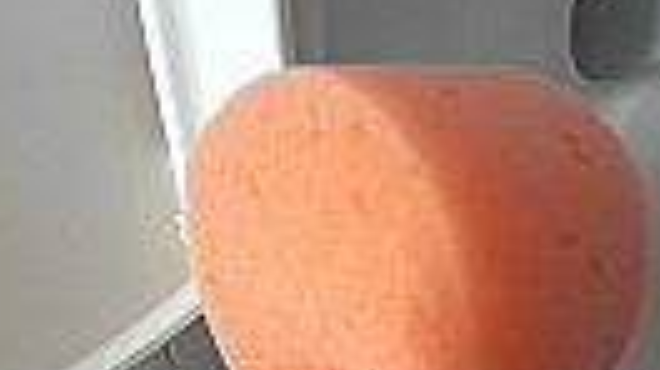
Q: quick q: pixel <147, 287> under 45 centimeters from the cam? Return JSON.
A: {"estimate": true}
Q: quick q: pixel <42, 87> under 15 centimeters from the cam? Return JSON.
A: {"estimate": false}
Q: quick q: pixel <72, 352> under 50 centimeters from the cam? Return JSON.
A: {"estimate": true}
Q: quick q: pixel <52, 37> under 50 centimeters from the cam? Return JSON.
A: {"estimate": true}
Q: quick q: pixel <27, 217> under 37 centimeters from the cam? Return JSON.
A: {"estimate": true}
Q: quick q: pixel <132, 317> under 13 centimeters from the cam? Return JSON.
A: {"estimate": false}
